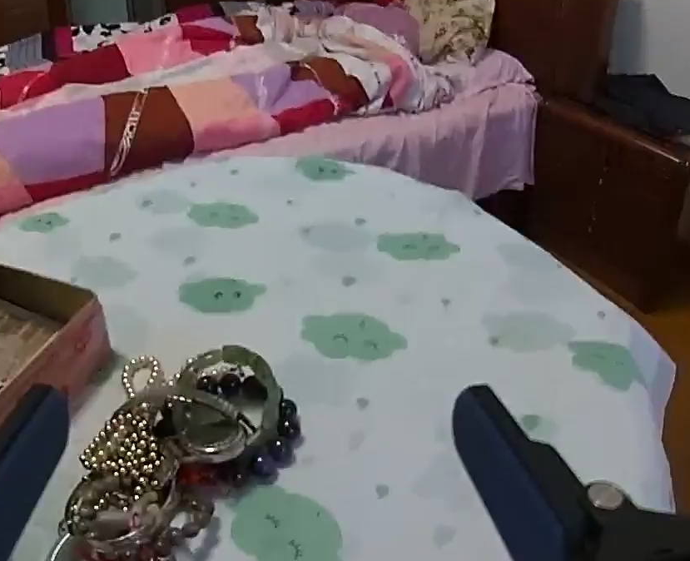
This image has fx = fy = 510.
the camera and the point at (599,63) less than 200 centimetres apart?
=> yes
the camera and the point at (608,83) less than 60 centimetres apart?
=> no
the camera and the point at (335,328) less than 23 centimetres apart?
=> no
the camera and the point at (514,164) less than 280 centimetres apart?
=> yes
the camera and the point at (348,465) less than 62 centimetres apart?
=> yes
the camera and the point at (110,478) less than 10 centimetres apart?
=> no
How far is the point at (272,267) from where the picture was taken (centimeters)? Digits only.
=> 40.8
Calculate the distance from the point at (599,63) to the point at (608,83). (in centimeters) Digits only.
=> 8.6
